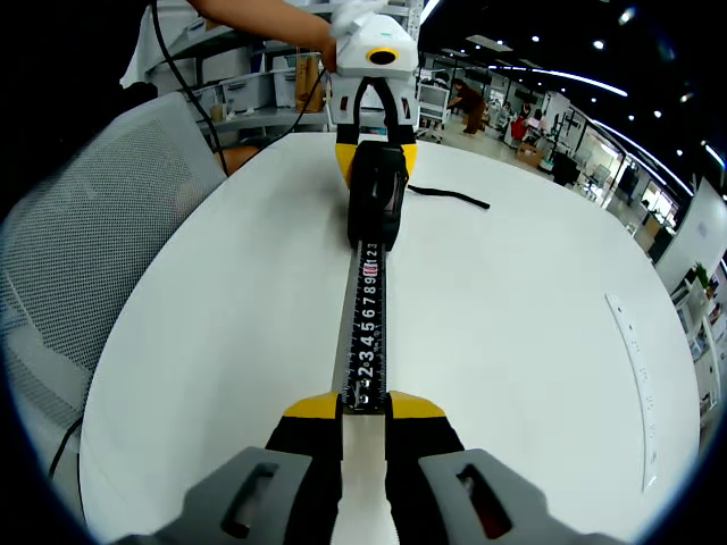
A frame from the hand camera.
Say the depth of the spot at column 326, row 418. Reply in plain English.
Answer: In camera coordinates, the spot at column 326, row 418 has a depth of 7.7 centimetres.
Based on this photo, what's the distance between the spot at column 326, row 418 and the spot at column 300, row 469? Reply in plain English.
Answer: As the crow flies, the spot at column 326, row 418 to the spot at column 300, row 469 is 3.0 centimetres.
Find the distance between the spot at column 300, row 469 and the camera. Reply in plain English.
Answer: The range from the camera to the spot at column 300, row 469 is 4.7 centimetres.
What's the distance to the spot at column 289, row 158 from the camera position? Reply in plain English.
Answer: From where the picture was taken, the spot at column 289, row 158 is about 35.6 centimetres away.
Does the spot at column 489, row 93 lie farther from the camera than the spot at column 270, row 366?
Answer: Yes
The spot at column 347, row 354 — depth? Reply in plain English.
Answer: The distance from the camera to the spot at column 347, row 354 is 13.5 centimetres.
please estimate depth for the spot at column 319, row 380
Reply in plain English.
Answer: The estimated depth of the spot at column 319, row 380 from the camera is 13.2 centimetres.
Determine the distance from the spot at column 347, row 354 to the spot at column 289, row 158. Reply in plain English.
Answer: Straight-line distance, the spot at column 347, row 354 to the spot at column 289, row 158: 35.7 centimetres.
